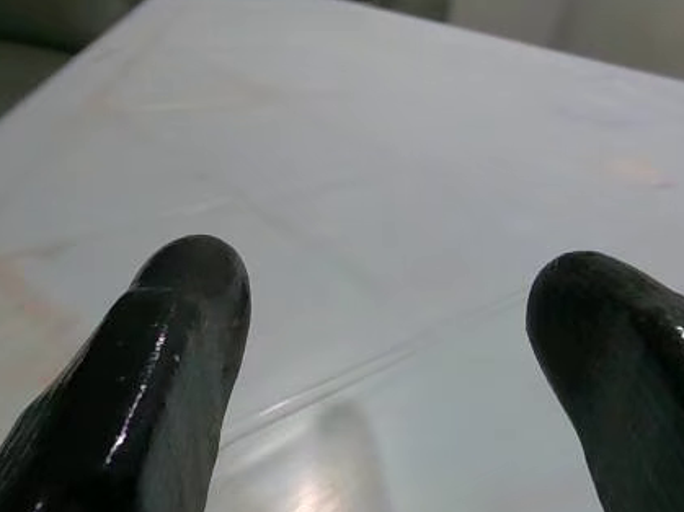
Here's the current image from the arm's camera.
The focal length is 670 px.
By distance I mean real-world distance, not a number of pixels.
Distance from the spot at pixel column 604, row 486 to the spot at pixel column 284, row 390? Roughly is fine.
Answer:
approximately 153 millimeters
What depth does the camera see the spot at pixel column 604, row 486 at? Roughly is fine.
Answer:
approximately 85 millimeters
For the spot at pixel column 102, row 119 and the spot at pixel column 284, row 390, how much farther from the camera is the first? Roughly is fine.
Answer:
approximately 147 millimeters
